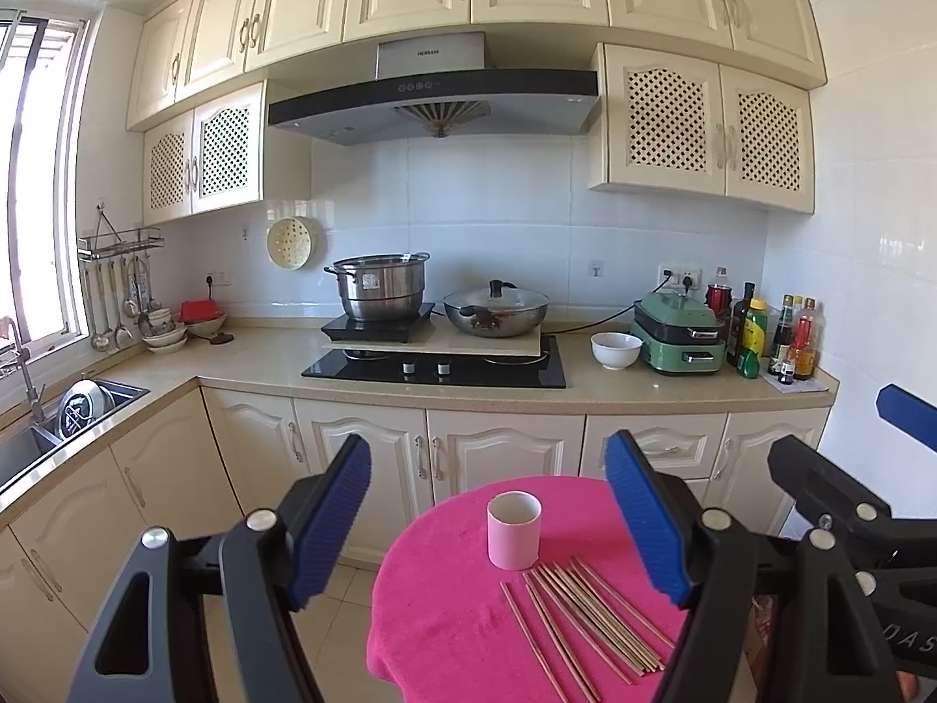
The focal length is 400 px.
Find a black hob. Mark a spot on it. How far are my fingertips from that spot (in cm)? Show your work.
Where the fingertips would meet: pixel (485, 440), depth ≈ 13.1 cm
Black hob: pixel (412, 368), depth ≈ 107.4 cm
Forward = object depth - fingertip depth = 107.4 - 13.1 = 94.3 cm
Right of the fingertips ≈ -20.2 cm
Down from the fingertips ≈ 5.4 cm
Straight-line distance = sqrt(forward^2 + right^2 + down^2) = sqrt(94.3^2 + (-20.2)^2 + 5.4^2) = 96.6 cm
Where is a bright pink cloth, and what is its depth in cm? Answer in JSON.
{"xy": [448, 639], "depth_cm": 41.6}
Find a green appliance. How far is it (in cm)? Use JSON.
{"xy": [683, 336], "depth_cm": 98.2}
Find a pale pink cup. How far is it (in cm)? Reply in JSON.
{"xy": [513, 513], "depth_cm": 57.5}
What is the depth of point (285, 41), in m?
0.847
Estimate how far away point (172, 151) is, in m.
1.093
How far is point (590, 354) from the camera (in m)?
1.229
